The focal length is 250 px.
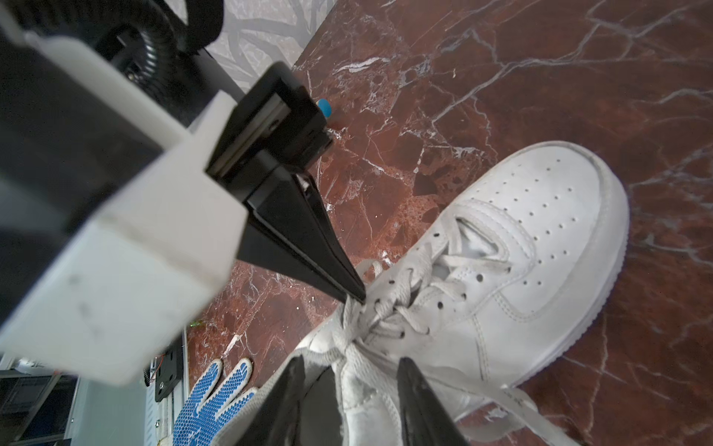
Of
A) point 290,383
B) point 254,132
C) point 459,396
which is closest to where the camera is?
point 290,383

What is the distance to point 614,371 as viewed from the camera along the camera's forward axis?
0.459 feet

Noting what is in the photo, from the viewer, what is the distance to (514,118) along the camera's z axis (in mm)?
221

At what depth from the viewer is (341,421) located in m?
0.128

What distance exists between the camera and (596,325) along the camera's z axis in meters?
0.150

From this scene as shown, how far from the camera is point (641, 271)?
0.478 ft

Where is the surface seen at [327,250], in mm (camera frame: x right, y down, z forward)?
(-10, 12, 123)

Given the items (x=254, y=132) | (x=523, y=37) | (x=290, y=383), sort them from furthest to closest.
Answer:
(x=523, y=37) → (x=254, y=132) → (x=290, y=383)

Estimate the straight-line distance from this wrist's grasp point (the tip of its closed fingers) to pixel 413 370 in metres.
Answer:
0.026

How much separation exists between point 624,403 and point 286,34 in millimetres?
720

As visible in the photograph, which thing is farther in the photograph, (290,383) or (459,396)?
(459,396)

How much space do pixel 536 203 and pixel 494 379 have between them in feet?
0.302

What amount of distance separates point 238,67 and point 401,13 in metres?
0.379

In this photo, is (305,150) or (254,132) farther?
(305,150)

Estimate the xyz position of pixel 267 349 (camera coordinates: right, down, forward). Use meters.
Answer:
(-0.099, 0.145, 0.313)

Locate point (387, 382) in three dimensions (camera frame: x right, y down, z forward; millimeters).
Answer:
(19, 69, 117)

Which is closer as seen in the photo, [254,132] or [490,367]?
[254,132]

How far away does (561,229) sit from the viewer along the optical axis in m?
0.130

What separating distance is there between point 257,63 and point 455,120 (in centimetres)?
51.3

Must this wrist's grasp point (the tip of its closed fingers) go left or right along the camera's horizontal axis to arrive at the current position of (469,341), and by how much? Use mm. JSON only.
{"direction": "right", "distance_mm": 66}

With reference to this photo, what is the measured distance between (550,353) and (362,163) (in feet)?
0.812

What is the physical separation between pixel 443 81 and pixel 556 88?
110 mm

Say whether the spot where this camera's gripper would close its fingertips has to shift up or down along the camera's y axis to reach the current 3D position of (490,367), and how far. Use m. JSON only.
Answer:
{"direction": "down", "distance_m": 0.021}

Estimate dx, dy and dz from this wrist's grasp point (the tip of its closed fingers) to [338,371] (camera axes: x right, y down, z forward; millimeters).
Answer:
(-4, 19, 33)

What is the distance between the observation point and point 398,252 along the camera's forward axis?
24.8 cm

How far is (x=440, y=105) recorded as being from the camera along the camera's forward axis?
0.904 feet

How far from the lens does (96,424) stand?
1.827 ft
